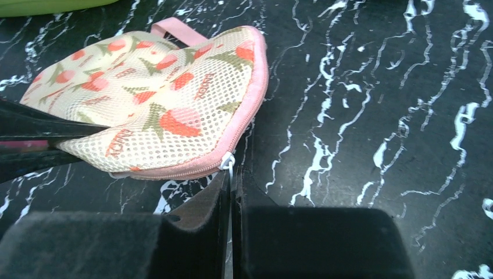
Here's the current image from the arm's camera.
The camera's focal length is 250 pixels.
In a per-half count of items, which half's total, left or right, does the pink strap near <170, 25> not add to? right
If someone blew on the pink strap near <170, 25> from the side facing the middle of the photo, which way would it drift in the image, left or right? left
